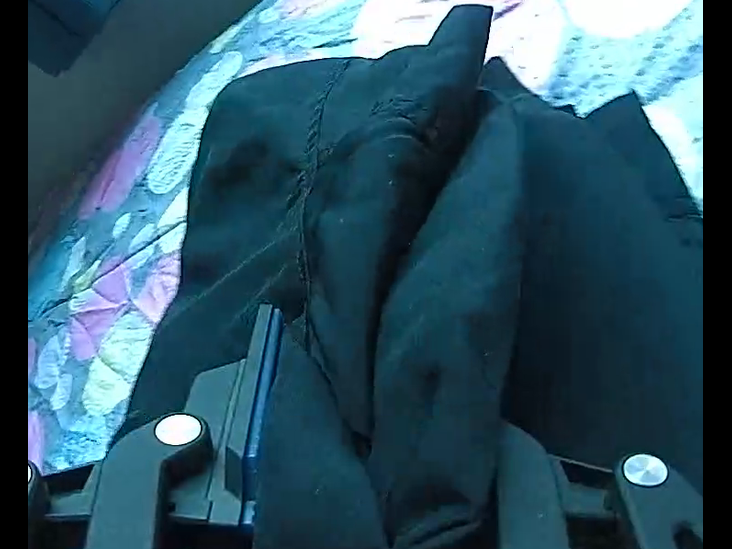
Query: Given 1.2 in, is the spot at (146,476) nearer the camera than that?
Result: no
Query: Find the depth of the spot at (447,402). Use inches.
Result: 3.7 in
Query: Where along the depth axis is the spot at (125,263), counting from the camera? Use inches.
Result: 21.5 in
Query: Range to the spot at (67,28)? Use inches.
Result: 27.0 in
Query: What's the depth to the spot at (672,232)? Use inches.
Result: 6.9 in
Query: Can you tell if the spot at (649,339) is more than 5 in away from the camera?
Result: yes
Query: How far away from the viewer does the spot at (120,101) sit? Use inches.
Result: 37.9 in
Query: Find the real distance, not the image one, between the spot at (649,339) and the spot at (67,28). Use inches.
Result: 32.7 in
